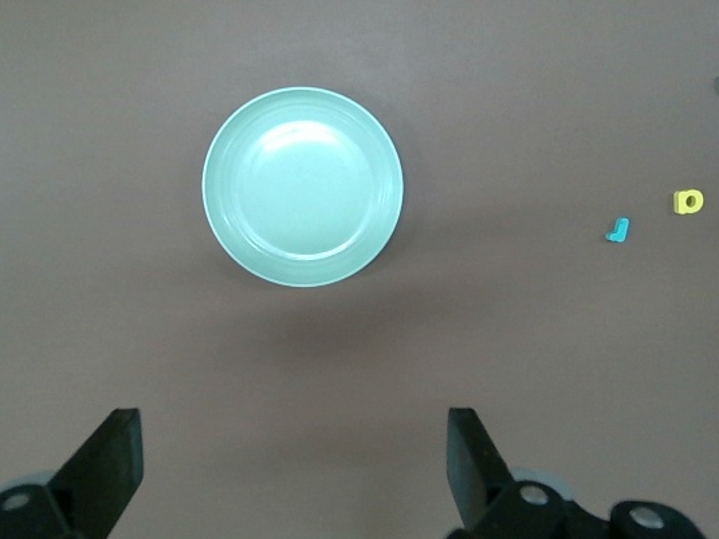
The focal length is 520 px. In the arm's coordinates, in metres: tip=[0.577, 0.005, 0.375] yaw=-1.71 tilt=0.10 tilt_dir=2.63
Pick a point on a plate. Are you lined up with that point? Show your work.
Plate: pixel (302, 173)
Going straight down, the gripper lands at: (331, 217)
Error right in the image ≈ -0.029 m
Error up in the image ≈ 0.045 m
Image right, in the arm's axes = (cos(yaw), sin(yaw)) = (cos(-1.71), sin(-1.71)) = (-0.139, -0.990)
Image up, in the arm's axes = (-sin(yaw), cos(yaw)) = (0.990, -0.139)
Move = error right * image right + error up * image up = -0.029 * (-0.139, -0.990) + 0.045 * (0.990, -0.139) = (0.049, 0.022) m
Target = tip + move = (0.577, 0.005) + (0.049, 0.022) = (0.626, 0.027) m
Distance to move = sqrt(0.049^2 + 0.022^2) = 0.054 m
Lined up (within 0.02 m)? 0.054 >= 0.02, so no
